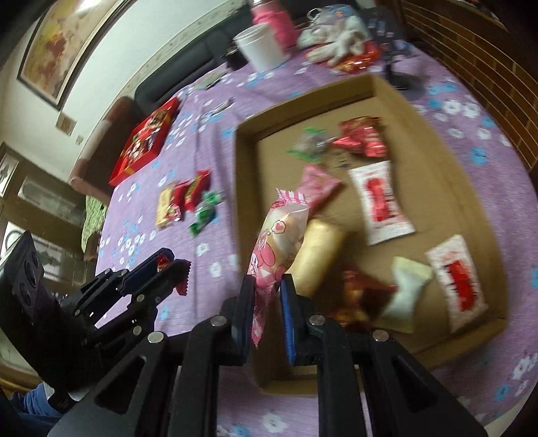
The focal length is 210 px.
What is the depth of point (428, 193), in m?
0.15
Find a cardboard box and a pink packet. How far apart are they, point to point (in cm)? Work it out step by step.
Cardboard box: at (434, 192), depth ≈ 14.7 cm
Pink packet: at (281, 235), depth ≈ 11.0 cm
Gap across the image ≈ 15.5 cm
Depth gap = 14.7 − 11.0 = 3.7 cm
Straight-line distance = √(gap across the image² + depth gap²) = √(15.5² + 3.7²) = 15.9 cm
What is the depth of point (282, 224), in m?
0.11
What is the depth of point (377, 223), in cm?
15.6
